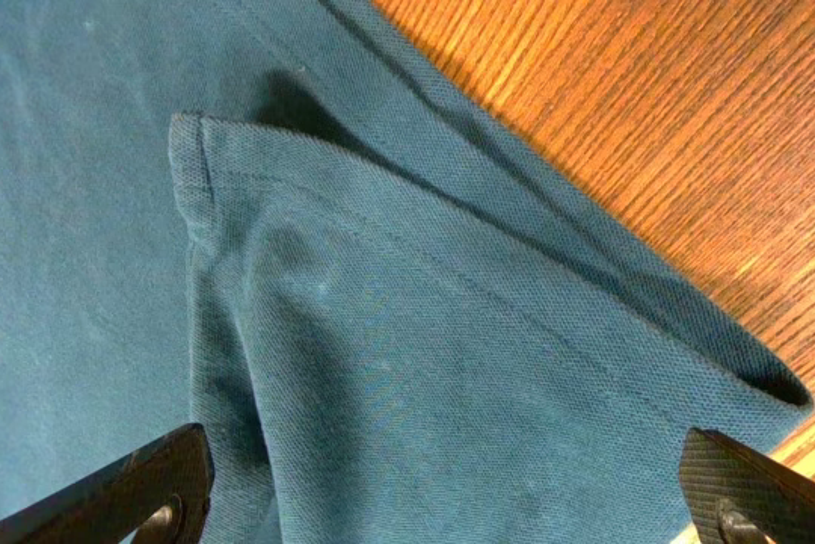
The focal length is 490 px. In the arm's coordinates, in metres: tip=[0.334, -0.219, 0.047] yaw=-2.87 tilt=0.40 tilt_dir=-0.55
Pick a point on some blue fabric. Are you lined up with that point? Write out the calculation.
Blue fabric: pixel (450, 363)
Going straight down, the gripper lands at: (507, 364)
Error right in the picture ~ -0.018 m
Error up in the picture ~ -0.002 m
Picture right, in the arm's axes = (cos(yaw), sin(yaw)) = (cos(-2.87), sin(-2.87)) = (-0.963, -0.268)
Picture up, in the arm's axes = (-sin(yaw), cos(yaw)) = (0.268, -0.963)
Move = error right * picture right + error up * picture up = -0.018 * (-0.963, -0.268) + (-0.002) * (0.268, -0.963) = (0.017, 0.007) m
New position = tip + move = (0.334, -0.219) + (0.017, 0.007) = (0.351, -0.212) m
Distance to move = sqrt(0.017**2 + 0.007**2) = 0.018 m
Lined up (within 0.02 m)? 0.018 < 0.02, so yes
